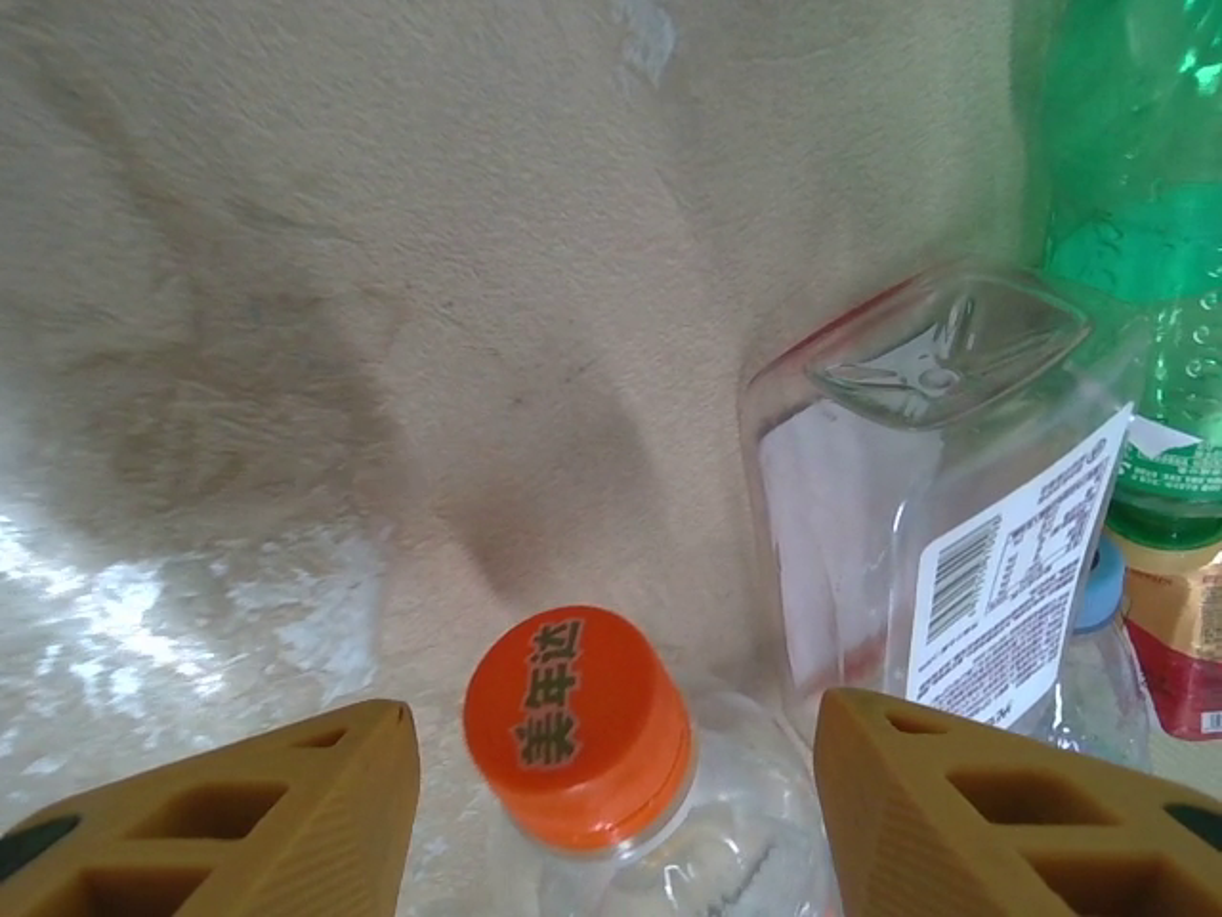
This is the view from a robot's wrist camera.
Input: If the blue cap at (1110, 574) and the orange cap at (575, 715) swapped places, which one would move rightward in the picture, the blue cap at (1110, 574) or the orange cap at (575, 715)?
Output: the orange cap
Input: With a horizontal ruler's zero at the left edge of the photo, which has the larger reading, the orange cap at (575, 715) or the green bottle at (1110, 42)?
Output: the green bottle
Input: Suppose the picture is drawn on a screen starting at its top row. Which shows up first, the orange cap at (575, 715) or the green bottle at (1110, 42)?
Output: the green bottle
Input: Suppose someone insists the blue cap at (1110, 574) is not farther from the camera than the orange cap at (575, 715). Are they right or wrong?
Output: wrong
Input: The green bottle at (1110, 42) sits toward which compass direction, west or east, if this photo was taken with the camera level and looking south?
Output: west
